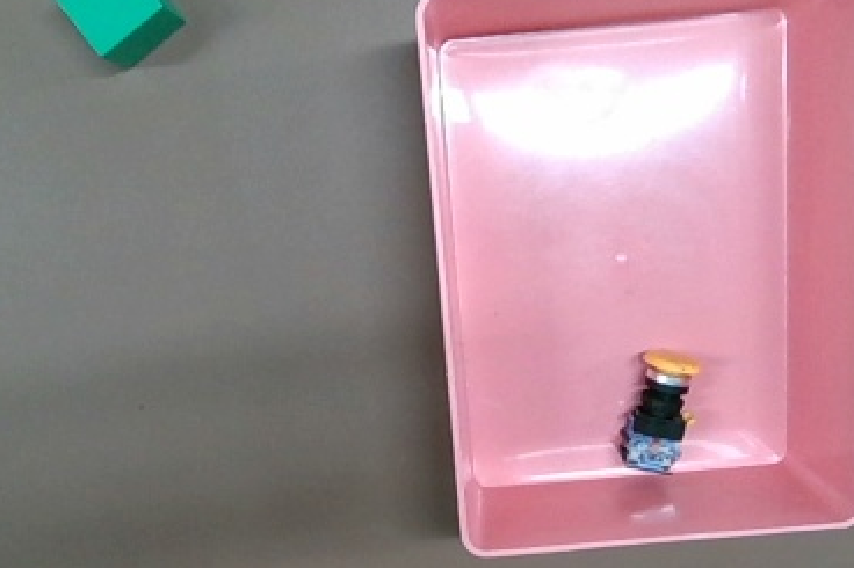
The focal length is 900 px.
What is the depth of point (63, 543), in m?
0.659
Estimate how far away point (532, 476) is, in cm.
63.7
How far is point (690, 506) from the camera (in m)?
0.578
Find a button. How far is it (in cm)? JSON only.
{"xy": [662, 411], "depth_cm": 59.7}
